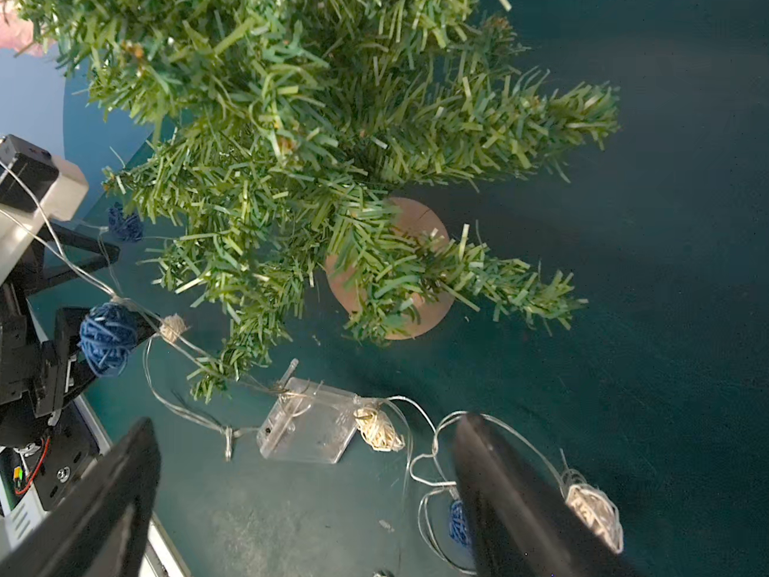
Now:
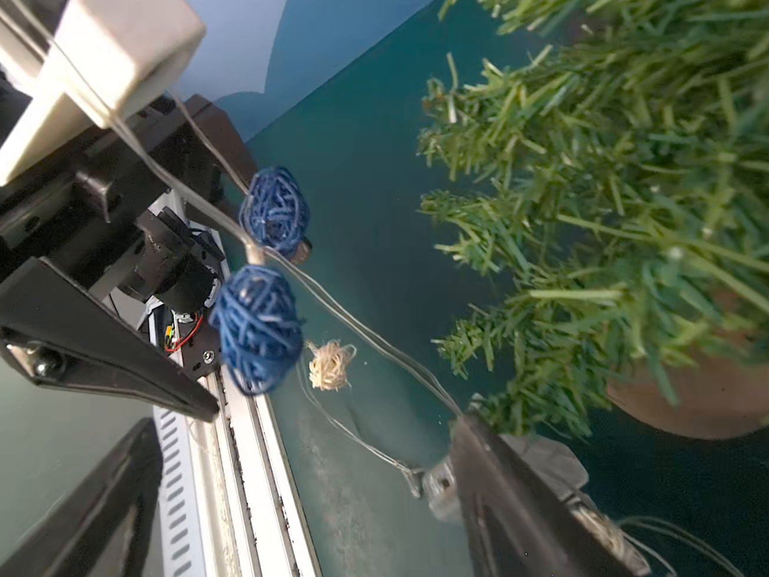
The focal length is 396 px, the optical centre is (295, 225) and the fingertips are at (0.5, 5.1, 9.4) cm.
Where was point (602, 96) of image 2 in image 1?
[213, 146]
